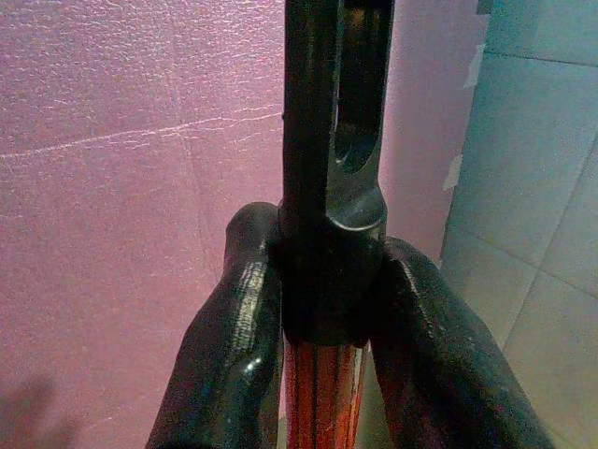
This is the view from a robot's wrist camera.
The camera is separated from the spot at (238, 238) by eight centimetres.
The camera is separated from the spot at (167, 229) by twenty-one centimetres.
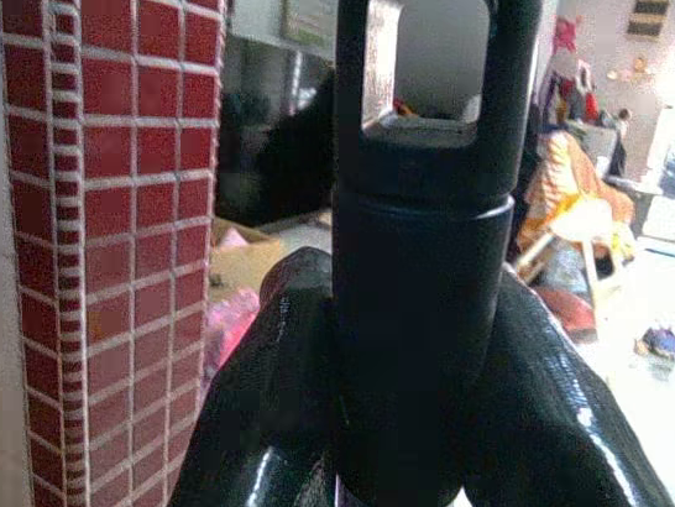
The camera is separated from the spot at (106, 401) by forty-seven centimetres.
The camera is separated from the spot at (61, 47) by thirty-four centimetres.
